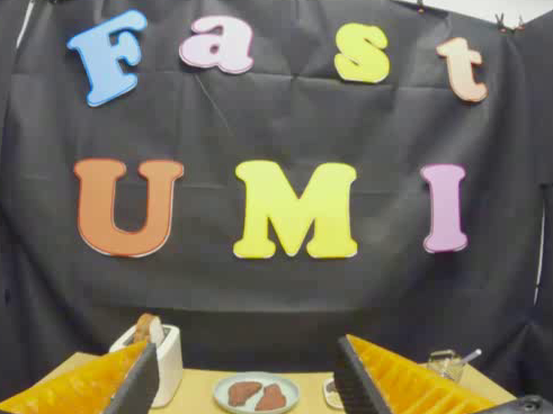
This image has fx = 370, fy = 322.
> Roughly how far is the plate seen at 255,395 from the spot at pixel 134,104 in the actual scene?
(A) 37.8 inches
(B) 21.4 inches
A
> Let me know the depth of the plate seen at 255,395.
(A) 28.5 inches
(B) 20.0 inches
A
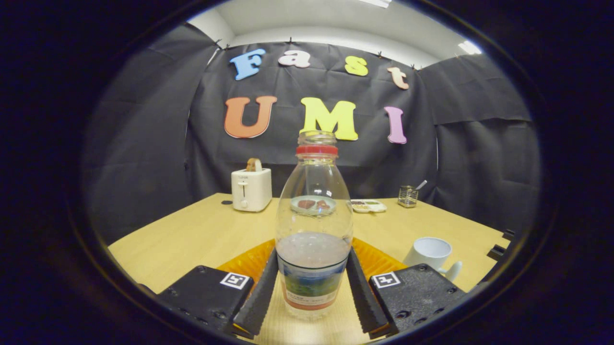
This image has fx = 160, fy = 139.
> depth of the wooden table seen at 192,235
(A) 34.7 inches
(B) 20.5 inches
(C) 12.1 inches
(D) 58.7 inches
C
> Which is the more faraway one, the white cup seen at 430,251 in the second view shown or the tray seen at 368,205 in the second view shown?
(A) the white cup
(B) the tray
B
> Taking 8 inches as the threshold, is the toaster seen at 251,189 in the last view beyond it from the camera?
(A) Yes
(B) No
A
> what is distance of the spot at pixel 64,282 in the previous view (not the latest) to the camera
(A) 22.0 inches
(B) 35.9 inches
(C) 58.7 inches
B
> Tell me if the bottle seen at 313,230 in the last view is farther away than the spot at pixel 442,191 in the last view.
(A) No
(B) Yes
A
